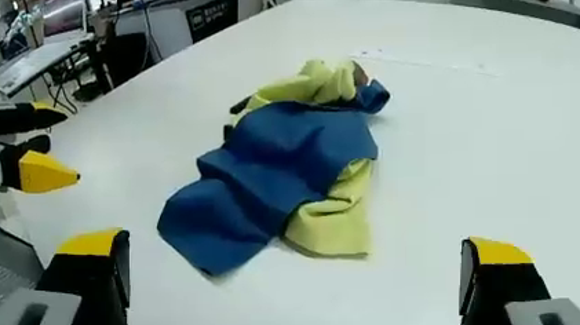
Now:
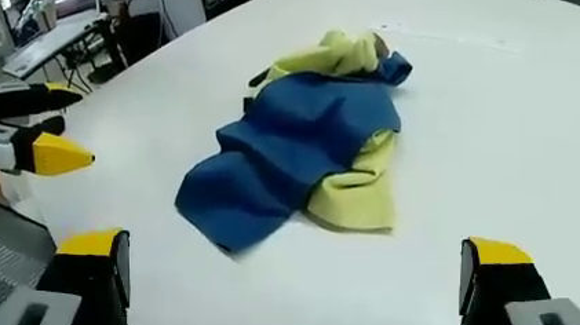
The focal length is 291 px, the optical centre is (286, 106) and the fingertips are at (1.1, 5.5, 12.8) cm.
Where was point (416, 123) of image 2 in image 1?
[394, 149]
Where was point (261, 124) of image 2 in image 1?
[240, 153]
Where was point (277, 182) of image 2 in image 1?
[256, 209]
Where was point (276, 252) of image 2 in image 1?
[255, 276]
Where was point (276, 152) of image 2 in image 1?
[255, 180]
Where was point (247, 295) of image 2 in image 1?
[228, 316]
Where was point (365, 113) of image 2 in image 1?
[342, 143]
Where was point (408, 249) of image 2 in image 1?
[386, 273]
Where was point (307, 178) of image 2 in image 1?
[285, 206]
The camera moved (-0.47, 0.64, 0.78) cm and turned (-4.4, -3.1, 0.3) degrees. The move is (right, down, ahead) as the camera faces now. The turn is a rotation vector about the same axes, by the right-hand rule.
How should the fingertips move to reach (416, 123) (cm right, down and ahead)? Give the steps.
Same point in image 1: (394, 149)
Lens distortion: small
With the camera's turn undone = (394, 149) rotated by (4.4, 3.1, -0.3) degrees = (411, 126)
Parallax in x = 411 - 416 = -5 px, too small to triangulate
Estimated depth ≈ 28.1 cm
Right of the camera ≈ 13.5 cm
Down from the camera ≈ 1.8 cm
Offset = (right, down, depth) - fingertips = (13.5, 1.8, 28.1) - (1.1, 5.5, 12.8) = (12.4, -3.7, 15.3) cm
Between the fingers? no
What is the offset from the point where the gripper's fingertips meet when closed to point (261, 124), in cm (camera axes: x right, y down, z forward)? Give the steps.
Same point in image 1: (240, 153)
Lens distortion: small
With the camera's turn undone = (240, 153) rotated by (4.4, 3.1, -0.3) degrees = (257, 130)
Parallax in y = 130 - 124 = 6 px, too small to triangulate
Estimated depth ≈ 25.9 cm
Right of the camera = (x - centre x) × depth / focal length = (261 - 286) × 25.9 / 291 = -2.2 cm
Down from the camera = (y - centre y) × depth / focal length = (124 - 106) × 25.9 / 291 = 1.6 cm
Offset = (right, down, depth) - fingertips = (-2.2, 1.6, 25.9) - (1.1, 5.5, 12.8) = (-3.3, -3.9, 13.1) cm
Between the fingers? no
